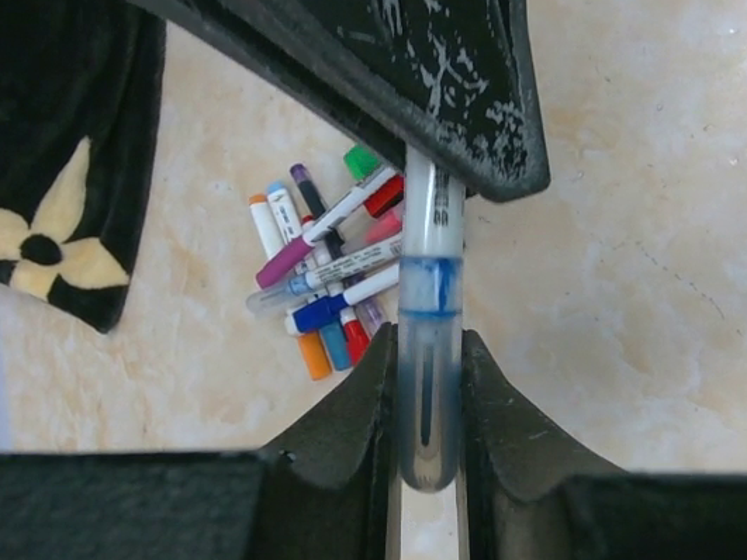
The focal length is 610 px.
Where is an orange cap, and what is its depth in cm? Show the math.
Pixel: (311, 349)
Edge pixels: (307, 335), (322, 378)
Apparent size = √((322 − 307)² + (378 − 335)²) = 46 px
True size ≈ 2.6 cm
Distance = focal length × true size / apparent size = 610 × 2.6 / 46 = 34.5 cm
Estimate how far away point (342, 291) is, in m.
0.334
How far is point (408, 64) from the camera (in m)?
0.094
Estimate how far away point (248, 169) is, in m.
0.398
